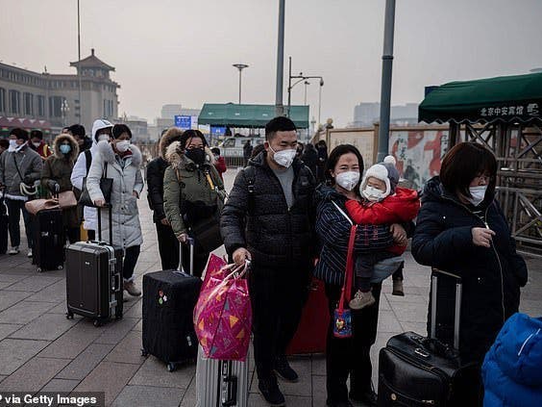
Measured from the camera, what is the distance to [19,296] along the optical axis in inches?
217

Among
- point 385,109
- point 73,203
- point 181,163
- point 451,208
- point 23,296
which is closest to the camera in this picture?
point 451,208

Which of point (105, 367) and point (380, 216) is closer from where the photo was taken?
point (380, 216)

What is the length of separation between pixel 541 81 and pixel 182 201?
5.87m

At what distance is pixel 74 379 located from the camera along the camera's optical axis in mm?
3608

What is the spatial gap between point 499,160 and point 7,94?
278ft

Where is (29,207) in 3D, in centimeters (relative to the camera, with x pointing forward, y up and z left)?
(663, -5, 327)

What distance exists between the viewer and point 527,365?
1.85 metres

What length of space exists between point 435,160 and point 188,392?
371 inches

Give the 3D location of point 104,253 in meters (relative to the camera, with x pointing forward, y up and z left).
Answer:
(4.54, -0.46, 1.54)

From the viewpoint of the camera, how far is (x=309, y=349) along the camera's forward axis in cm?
410

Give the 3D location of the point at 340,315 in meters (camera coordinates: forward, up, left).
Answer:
(2.98, -0.67, -0.42)

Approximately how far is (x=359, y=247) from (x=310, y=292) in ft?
4.09

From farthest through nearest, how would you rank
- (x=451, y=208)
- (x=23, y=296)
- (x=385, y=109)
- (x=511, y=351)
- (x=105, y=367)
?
(x=385, y=109)
(x=23, y=296)
(x=105, y=367)
(x=451, y=208)
(x=511, y=351)

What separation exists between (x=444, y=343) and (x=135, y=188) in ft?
12.7

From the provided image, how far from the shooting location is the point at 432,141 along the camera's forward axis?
11.6 meters

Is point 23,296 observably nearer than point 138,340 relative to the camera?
No

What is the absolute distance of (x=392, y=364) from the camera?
8.09ft

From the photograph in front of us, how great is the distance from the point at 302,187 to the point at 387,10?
17.9 feet

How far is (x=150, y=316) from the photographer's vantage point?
388 centimetres

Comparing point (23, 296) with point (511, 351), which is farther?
point (23, 296)

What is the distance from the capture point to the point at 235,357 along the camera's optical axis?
278cm

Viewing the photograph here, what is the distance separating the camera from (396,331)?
4.75 metres
